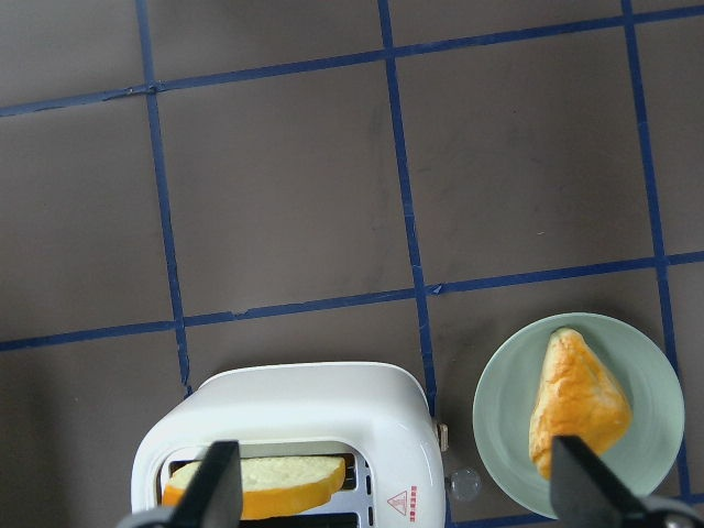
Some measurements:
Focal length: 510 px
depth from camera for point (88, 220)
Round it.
It's 52 centimetres away.
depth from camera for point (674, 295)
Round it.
It's 50 centimetres away.
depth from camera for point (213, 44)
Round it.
It's 51 centimetres away.
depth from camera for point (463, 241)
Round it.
It's 51 centimetres away.
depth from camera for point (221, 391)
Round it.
It's 43 centimetres away.
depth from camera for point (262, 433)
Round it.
It's 35 centimetres away.
